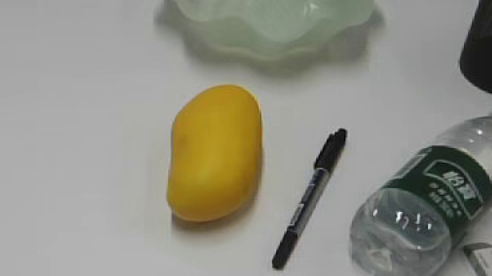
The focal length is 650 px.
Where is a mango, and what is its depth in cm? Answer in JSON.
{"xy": [215, 163], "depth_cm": 42.4}
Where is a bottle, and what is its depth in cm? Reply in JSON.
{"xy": [408, 227], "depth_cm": 39.1}
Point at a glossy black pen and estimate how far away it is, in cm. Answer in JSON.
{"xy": [328, 156], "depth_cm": 48.1}
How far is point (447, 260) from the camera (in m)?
0.432
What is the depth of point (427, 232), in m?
0.387
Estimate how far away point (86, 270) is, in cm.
42.5
